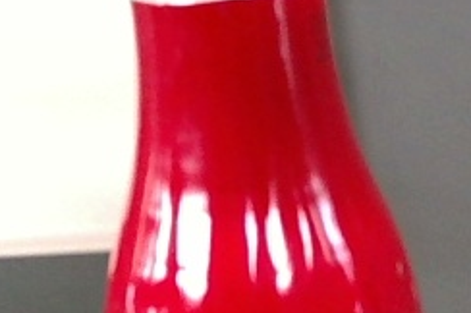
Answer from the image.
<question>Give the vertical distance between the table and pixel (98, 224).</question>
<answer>0 mm</answer>
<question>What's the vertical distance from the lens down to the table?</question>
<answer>366 mm</answer>
